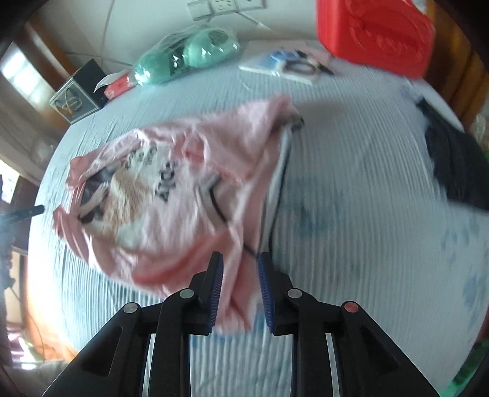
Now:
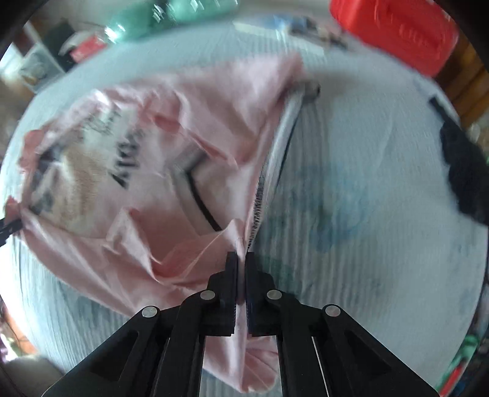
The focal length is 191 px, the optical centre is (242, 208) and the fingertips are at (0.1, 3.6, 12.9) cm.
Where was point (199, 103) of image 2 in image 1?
[216, 142]
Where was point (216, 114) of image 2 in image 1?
[228, 148]
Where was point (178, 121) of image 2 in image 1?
[202, 155]
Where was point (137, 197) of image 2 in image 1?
[174, 208]
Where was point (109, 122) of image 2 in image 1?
[150, 154]
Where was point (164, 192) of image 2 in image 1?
[194, 204]
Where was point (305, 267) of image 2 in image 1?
[291, 253]
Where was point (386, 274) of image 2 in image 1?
[364, 259]
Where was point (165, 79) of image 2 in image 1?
[191, 123]
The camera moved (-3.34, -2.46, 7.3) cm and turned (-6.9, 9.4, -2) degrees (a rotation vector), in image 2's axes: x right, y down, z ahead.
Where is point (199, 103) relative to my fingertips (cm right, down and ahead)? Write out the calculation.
In image 1: (216, 142)
Lens distortion: too large to triangulate
Depth: about 16.3 cm
Right of the camera: about -4.1 cm
Down from the camera: about -10.3 cm
From the fingertips = (right, down, depth) - fingertips = (-4.1, -10.3, 16.3) - (0.1, 3.6, 12.9) = (-4.2, -13.9, 3.4) cm
Between the fingers? no
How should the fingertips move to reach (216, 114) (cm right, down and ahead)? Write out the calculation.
In image 1: (228, 148)
Lens distortion: small
With the camera's turn undone = (228, 148) rotated by (6.9, -9.4, 2) degrees = (197, 119)
Disparity in x = 197 - 216 = -19 px
Pixels from centre = 197 - 242 = -45 px
Depth = (focal length * move right - pixels from centre * move ahead) / disparity = (191 * (-3.34) - (-45) * 7.3) / (-19) = (-637.94 - (-328.5)) / (-19) = -309.44 / (-19) = 16.3 cm
Right of the camera: about -2.4 cm
Down from the camera: about -8.9 cm
From the fingertips = (right, down, depth) - fingertips = (-2.4, -8.9, 16.3) - (0.1, 3.6, 12.9) = (-2.5, -12.5, 3.4) cm
Between the fingers? no
